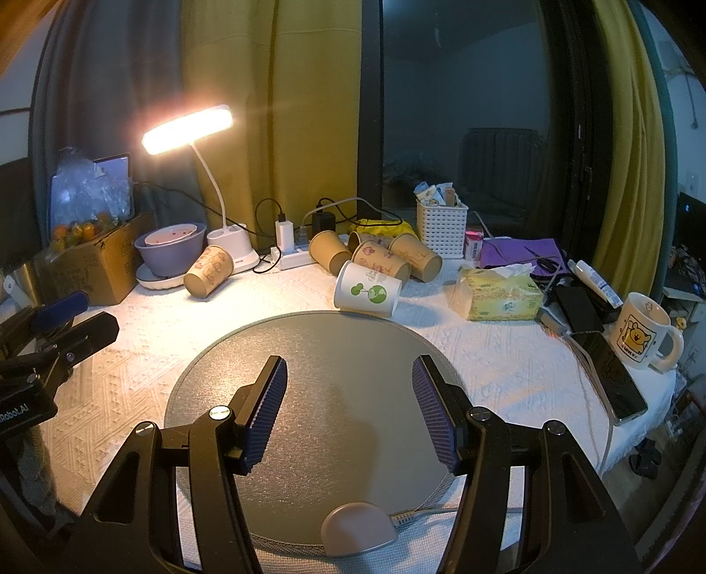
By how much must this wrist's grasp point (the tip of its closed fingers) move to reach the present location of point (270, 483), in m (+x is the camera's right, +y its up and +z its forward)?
(-0.064, -0.118, 0.040)

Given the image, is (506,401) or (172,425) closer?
(172,425)

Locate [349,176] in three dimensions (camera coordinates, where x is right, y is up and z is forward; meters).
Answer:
(0.000, 0.239, 0.546)

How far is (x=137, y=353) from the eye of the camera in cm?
28.6

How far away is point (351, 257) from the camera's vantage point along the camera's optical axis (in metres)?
0.488

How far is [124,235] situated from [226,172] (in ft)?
0.821

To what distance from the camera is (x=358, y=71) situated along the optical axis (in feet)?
1.333

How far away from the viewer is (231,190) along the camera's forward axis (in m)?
0.494

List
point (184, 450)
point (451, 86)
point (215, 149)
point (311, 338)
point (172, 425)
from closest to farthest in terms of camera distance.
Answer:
1. point (184, 450)
2. point (172, 425)
3. point (311, 338)
4. point (215, 149)
5. point (451, 86)

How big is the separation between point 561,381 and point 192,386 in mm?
429

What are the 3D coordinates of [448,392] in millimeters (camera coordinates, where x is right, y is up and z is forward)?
(35, -37, 87)

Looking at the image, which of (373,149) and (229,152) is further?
(373,149)

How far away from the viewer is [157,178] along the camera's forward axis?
47.7 centimetres

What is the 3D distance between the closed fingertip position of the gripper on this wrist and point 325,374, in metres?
0.166

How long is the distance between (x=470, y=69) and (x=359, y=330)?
2.602ft

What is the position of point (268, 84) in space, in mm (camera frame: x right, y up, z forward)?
(-163, 407, 413)

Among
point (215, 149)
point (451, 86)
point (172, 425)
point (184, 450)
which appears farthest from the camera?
point (451, 86)

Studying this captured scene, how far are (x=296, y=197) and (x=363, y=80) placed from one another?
317 mm

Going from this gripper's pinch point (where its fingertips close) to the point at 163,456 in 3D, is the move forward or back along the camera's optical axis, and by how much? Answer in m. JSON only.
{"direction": "back", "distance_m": 0.072}

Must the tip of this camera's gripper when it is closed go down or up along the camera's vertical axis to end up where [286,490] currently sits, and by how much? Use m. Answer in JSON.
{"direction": "down", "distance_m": 0.120}

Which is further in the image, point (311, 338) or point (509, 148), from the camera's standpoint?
point (509, 148)

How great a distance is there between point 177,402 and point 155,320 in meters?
0.193

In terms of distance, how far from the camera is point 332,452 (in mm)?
199

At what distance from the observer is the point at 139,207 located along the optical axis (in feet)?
1.577

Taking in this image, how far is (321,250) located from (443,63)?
0.618 meters

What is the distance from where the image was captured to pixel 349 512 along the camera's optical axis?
0.142 m

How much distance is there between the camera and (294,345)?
0.325 m
